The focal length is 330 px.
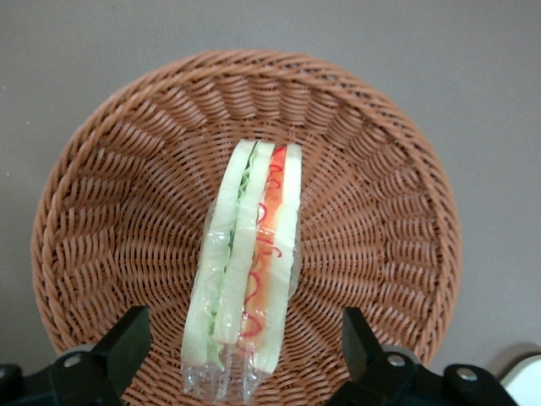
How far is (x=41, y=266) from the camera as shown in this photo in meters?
0.216

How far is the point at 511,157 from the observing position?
28.1 cm

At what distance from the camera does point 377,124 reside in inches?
8.41

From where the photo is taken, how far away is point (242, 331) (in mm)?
155

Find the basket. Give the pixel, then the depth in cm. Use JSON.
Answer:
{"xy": [118, 212], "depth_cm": 25.4}

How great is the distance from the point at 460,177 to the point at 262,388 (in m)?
0.247

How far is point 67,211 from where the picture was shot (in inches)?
8.62

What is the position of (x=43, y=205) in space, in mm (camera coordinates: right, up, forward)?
(-148, 1, 211)

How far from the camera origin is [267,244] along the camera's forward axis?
0.602 ft

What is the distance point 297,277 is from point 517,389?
0.291 metres

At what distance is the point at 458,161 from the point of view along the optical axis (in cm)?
27.9

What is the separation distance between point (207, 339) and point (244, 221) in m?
0.067

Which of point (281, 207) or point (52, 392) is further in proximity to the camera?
point (281, 207)

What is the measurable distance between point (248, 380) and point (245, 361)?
0.42 inches

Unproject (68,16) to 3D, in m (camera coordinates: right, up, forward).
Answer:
(-0.152, 0.142, 0.243)

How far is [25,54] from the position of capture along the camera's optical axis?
24.5 cm

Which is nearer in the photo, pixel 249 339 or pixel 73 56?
pixel 249 339

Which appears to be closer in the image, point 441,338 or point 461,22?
point 441,338
